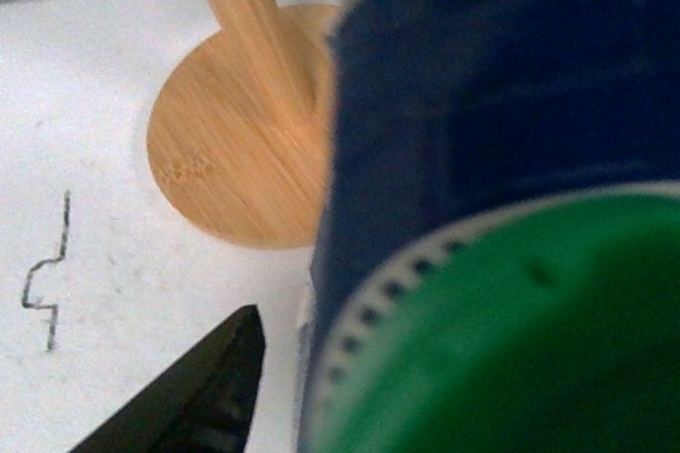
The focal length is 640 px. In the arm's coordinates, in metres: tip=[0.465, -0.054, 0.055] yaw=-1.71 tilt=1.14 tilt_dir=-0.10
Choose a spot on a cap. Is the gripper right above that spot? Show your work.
Cap: at (623, 393)
Going straight down, the gripper lands at: (486, 312)
Offset right in the image ~ 0.016 m
Offset up in the image ~ -0.017 m
Image right, in the arm's axes = (cos(yaw), sin(yaw)) = (cos(-1.71), sin(-1.71)) = (-0.139, -0.990)
Image up, in the arm's axes = (-sin(yaw), cos(yaw)) = (0.990, -0.139)
Move = offset right * image right + offset up * image up = 0.016 * (-0.139, -0.990) + (-0.017) * (0.990, -0.139) = (-0.019, -0.013) m
Goal = tip + move = (0.465, -0.054) + (-0.019, -0.013) = (0.446, -0.067) m
Length of the move = sqrt((-0.019)**2 + (-0.013)**2) = 0.023 m
Lined up (within 0.02 m)? 0.023 >= 0.02, so no
